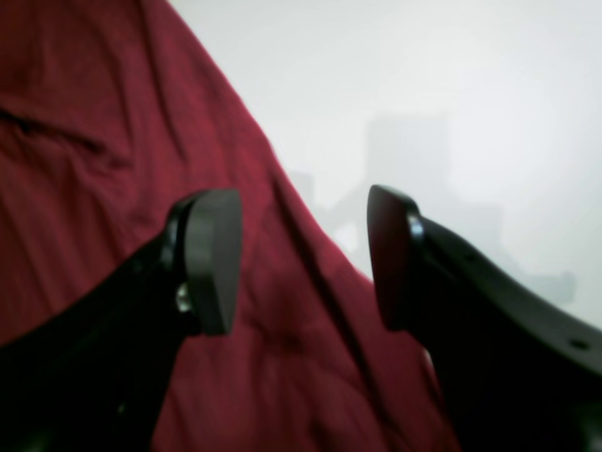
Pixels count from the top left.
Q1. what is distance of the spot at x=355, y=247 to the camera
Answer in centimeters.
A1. It's 18.4 centimeters away.

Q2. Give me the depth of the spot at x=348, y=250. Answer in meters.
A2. About 0.184 meters from the camera.

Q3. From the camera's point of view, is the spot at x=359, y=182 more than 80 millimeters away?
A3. Yes

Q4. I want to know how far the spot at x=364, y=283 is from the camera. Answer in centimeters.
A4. The spot at x=364, y=283 sits about 18.3 centimeters away.

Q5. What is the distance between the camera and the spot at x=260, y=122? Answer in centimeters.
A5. About 20.2 centimeters.

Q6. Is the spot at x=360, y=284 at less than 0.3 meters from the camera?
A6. Yes

